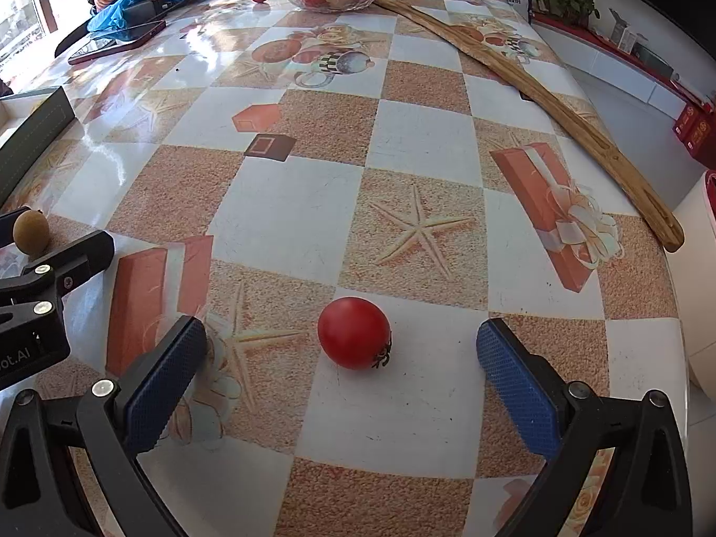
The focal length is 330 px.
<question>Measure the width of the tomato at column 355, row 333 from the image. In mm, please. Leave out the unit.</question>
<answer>23</answer>
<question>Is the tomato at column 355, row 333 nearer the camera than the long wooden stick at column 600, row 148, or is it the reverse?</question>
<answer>tomato</answer>
